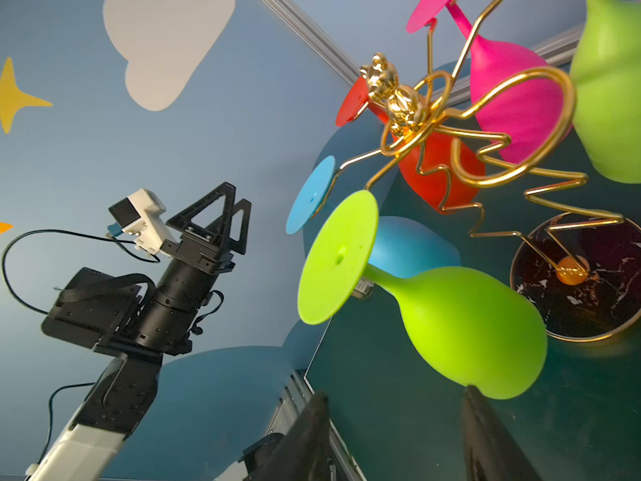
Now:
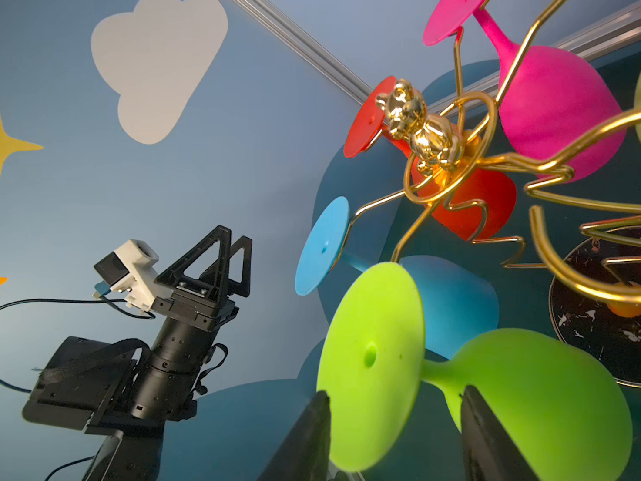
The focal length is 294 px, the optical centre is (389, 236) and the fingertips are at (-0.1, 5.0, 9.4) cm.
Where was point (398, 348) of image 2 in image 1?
[359, 241]
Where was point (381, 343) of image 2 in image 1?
[348, 245]
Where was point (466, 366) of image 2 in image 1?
[418, 283]
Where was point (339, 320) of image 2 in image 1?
[319, 239]
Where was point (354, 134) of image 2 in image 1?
[345, 108]
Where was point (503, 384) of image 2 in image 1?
[447, 299]
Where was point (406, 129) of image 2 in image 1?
[381, 93]
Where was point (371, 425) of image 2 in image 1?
[334, 295]
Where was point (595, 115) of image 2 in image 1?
[544, 102]
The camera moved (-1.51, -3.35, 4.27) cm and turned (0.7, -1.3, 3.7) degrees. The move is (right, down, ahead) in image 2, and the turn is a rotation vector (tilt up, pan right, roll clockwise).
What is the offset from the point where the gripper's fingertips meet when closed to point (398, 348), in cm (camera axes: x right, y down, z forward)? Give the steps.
Match in image 1: (359, 241)
Lens distortion: small
With the camera's turn undone = (359, 241) rotated by (-0.7, 1.3, -3.7) degrees = (366, 246)
Shift in y = 246 − 348 = -102 px
Pixels from centre = 246 − 236 = 10 px
Depth = (focal length × move down − pixels from centre × move ahead) ÷ shift = (294 × (-3.35) − 10 × 4.27) ÷ (-102) = (-984.9 − 42.7) ÷ (-102) = -1027.6 ÷ (-102) = 10.1 cm
Right of the camera ≈ 0.3 cm
Down from the camera ≈ 3.6 cm
From the fingertips = (right, down, depth) − fingertips = (0.3, 3.6, 10.1) − (-0.1, 5.0, 9.4) = (0.4, -1.4, 0.7) cm
Is that point where the fingertips would close? maybe
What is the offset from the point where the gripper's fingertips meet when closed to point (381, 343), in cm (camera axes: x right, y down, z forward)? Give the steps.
Match in image 1: (348, 245)
Lens distortion: small
With the camera's turn undone = (348, 245) rotated by (-0.7, 1.3, -3.7) degrees = (356, 251)
Shift in y = 251 − 343 = -92 px
Pixels from centre = 251 − 236 = 15 px
Depth = (focal length × move down − pixels from centre × move ahead) ÷ shift = (294 × (-3.35) − 15 × 4.27) ÷ (-92) = (-984.9 − 64.05) ÷ (-92) = -1048.95 ÷ (-92) = 11.4 cm
Right of the camera ≈ -0.3 cm
Down from the camera ≈ 3.9 cm
From the fingertips = (right, down, depth) − fingertips = (-0.3, 3.9, 11.4) − (-0.1, 5.0, 9.4) = (-0.2, -1.1, 2.0) cm
Is that point where the fingertips would close? no
